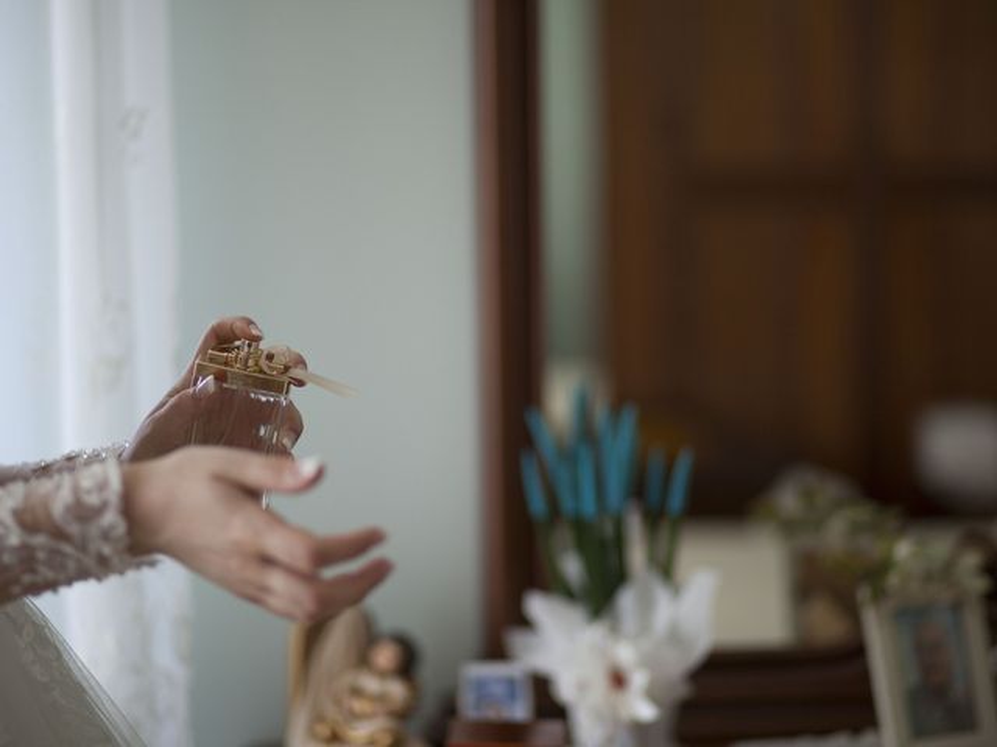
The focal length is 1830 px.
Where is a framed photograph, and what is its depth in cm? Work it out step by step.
Pixel: (496, 691)
Opposite edges: (458, 690), (531, 694)
Size in pixels = sqrt((531 - 458)^2 + (694 - 690)^2) = 73 px
Real size ≈ 7.0 cm
Distance from the camera = focal length * real size / size in pixels = 1830 * 7.0 / 73 = 175.5 cm
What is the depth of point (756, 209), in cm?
193.2
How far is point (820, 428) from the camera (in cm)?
192.4
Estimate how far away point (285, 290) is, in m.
1.706
